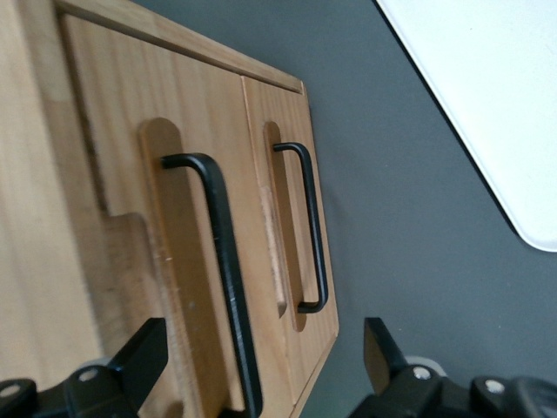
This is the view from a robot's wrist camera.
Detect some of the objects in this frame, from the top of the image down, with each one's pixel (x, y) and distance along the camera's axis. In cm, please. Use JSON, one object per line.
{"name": "white board", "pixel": [491, 65], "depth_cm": 33.8}
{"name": "wooden cabinet", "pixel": [99, 240], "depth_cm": 15.2}

